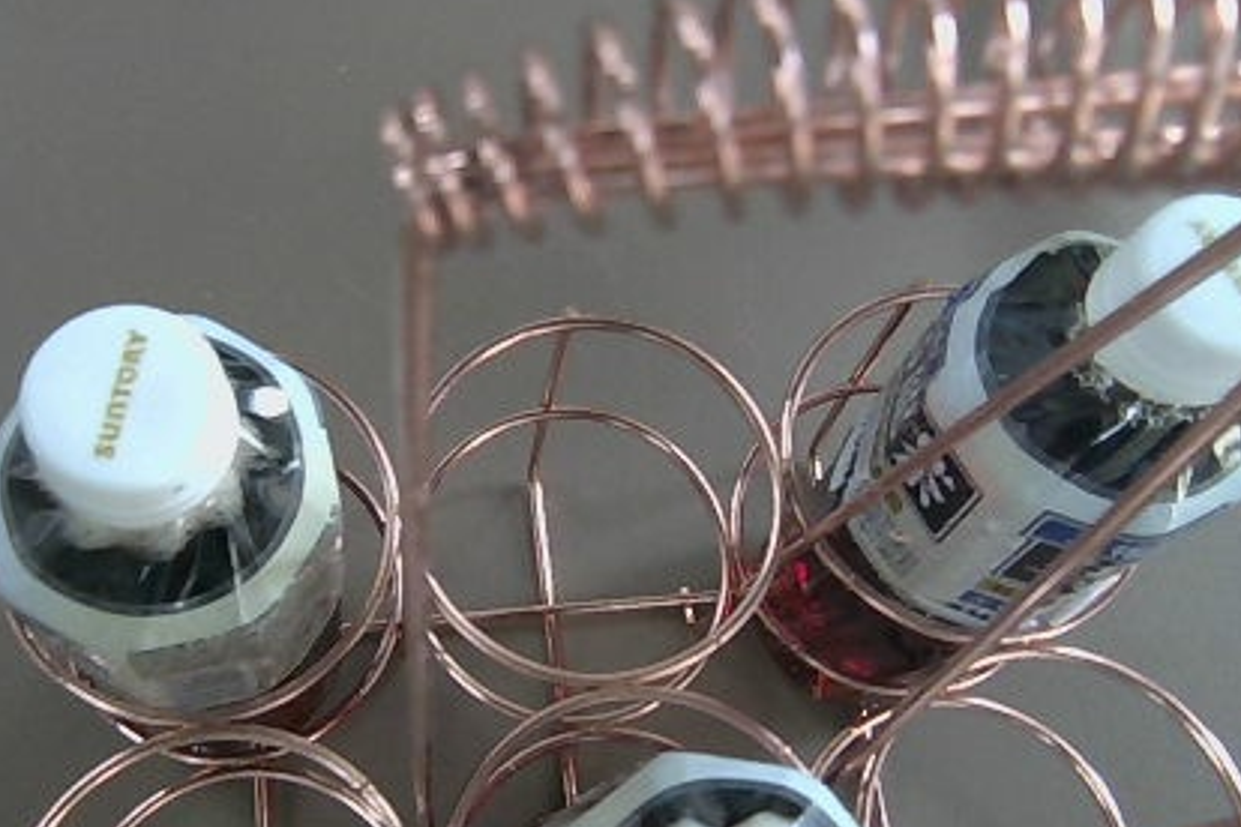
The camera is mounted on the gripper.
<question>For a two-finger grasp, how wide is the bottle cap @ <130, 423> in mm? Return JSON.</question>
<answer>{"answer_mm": 30}</answer>
